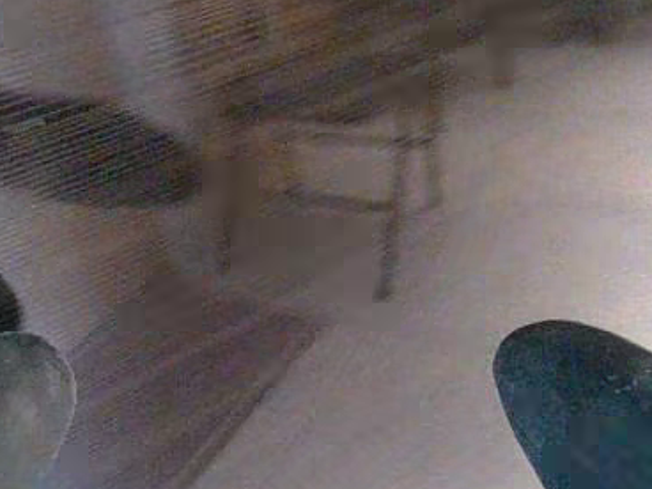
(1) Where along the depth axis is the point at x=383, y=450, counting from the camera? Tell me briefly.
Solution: Maybe 83 cm.
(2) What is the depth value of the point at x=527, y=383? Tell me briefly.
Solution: 10 cm from the camera.
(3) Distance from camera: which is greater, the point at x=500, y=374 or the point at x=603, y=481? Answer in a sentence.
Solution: The point at x=500, y=374 is the more distant one.
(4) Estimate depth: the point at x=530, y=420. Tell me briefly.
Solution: Close to 9 cm.
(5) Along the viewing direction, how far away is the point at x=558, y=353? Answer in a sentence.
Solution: Its depth is about 9 cm.
